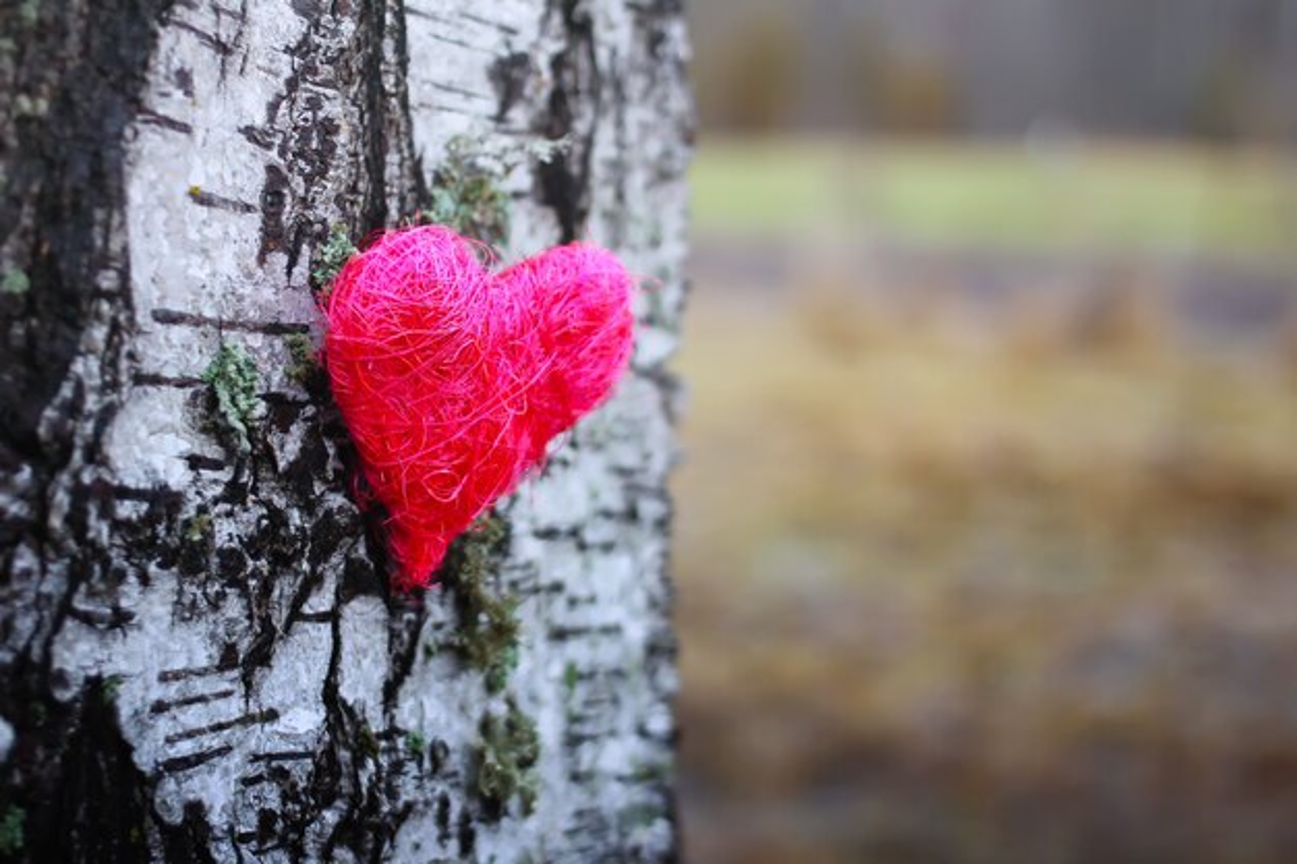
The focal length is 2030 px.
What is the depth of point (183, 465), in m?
0.324
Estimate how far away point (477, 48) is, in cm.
36.7
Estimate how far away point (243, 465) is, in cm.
33.2
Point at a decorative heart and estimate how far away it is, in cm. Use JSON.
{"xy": [467, 371], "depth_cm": 34.0}
